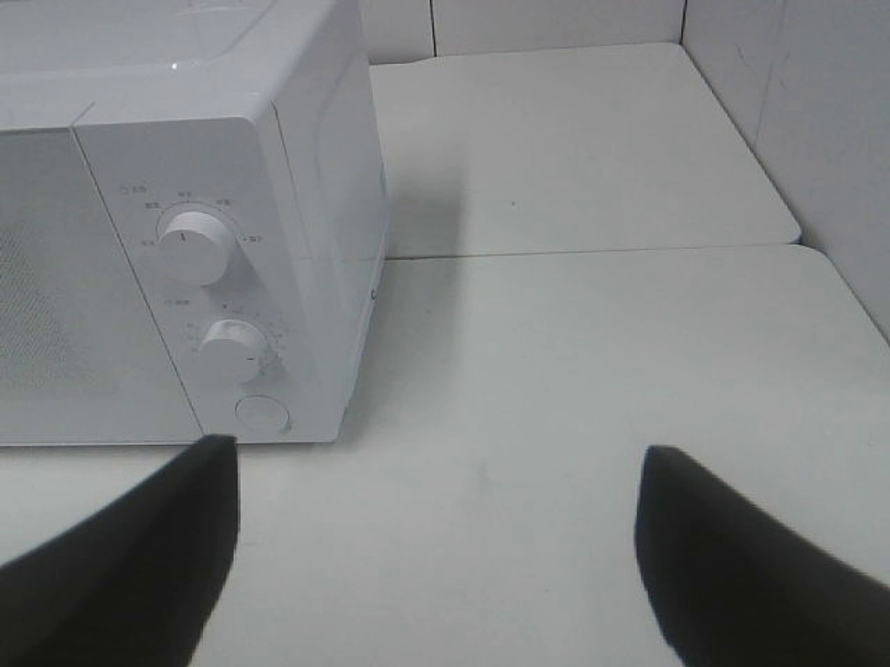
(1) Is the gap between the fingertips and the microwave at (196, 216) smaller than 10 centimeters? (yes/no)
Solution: No
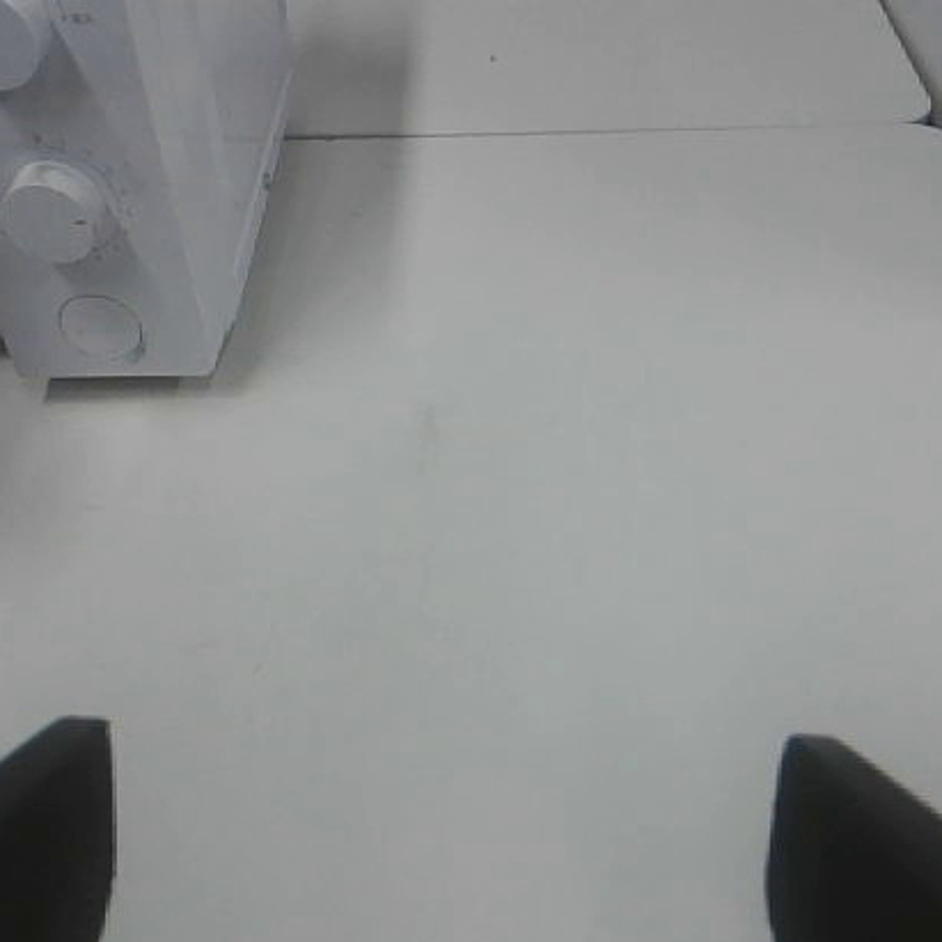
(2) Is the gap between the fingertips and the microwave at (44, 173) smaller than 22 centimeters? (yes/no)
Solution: No
